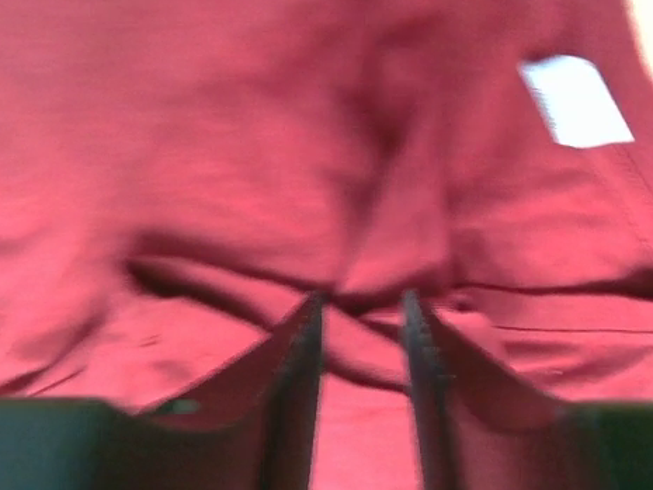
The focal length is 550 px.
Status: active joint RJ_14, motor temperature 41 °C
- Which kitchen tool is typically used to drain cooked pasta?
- A colander
- Please report the distance between the lens and the spot at pixel <13, 208>. Answer in a sentence.
- The spot at pixel <13, 208> is at a depth of 15.6 cm.
- Camera distance of the small white label at pixel <577, 100>? Answer in a sentence.
- In this image, the depth of the small white label at pixel <577, 100> is roughly 14.1 cm.
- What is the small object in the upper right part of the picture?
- It is a white, roughly rectangular tag or label.
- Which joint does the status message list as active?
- The active joint is RJ_14.
- Are the camera and the red cloth at pixel <249, 136> less than 7.7 cm apart? Write 1 for yes and 0 for no.
- 0
- What's the 3D distance the spot at pixel <13, 208> to the spot at pixel <167, 378>? Answer in a sentence.
- Going straight from the spot at pixel <13, 208> to the spot at pixel <167, 378> covers 7.4 cm.
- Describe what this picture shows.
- A close-up view of wrinkled red fabric with a white tag on it, with the gripper's two fingers reaching in from the bottom edge.
